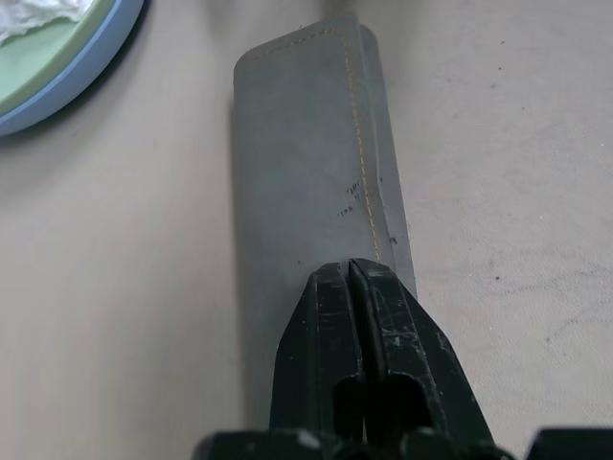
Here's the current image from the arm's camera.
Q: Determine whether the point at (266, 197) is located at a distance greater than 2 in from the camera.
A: yes
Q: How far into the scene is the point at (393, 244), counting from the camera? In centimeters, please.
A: 10.4
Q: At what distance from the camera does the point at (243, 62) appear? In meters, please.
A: 0.132
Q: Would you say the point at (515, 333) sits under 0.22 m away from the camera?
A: yes
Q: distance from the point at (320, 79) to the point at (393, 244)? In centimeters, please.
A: 5.7
